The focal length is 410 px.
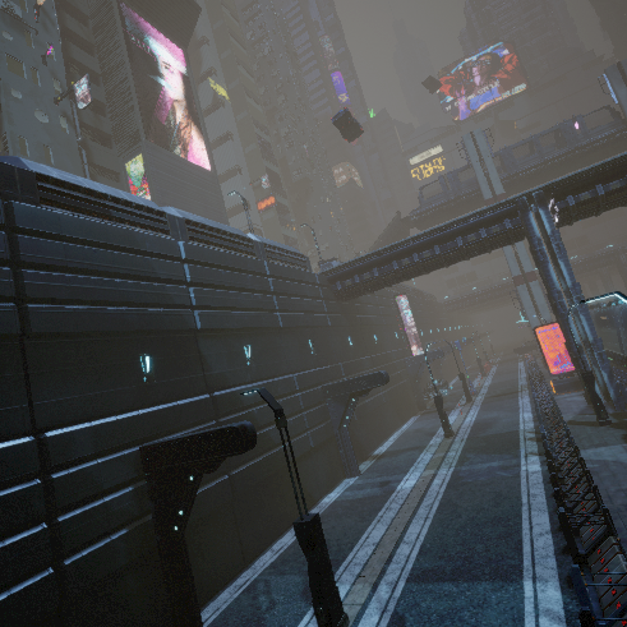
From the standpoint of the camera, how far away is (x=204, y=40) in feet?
219

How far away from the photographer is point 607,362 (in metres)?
20.9

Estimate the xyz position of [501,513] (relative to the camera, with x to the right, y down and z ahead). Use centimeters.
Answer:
(585, 622, 1301)

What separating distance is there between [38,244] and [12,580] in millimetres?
7657

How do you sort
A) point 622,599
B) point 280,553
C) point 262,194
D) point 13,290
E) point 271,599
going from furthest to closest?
point 262,194 > point 280,553 > point 271,599 > point 13,290 > point 622,599

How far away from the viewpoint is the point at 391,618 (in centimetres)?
932

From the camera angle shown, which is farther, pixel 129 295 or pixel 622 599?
pixel 129 295

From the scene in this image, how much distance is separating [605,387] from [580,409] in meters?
1.83

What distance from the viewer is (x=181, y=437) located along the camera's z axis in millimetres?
10820

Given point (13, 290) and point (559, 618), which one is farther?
point (13, 290)

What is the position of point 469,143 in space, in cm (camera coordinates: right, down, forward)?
(1757, -1929, 4590)

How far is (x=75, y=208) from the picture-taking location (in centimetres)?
1282

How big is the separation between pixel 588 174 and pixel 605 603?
20.5m

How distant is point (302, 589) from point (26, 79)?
33197 millimetres

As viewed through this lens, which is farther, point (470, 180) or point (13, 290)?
point (470, 180)

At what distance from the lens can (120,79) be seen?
3358cm

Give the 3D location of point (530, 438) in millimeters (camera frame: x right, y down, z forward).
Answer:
(10531, 6022, 20162)

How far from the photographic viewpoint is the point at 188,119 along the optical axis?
139ft

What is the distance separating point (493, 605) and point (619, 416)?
15.4 m

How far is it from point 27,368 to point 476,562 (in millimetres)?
12173

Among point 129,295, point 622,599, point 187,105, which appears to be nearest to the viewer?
point 622,599

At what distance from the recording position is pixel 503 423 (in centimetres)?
2472

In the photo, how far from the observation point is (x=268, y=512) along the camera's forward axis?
52.1 feet
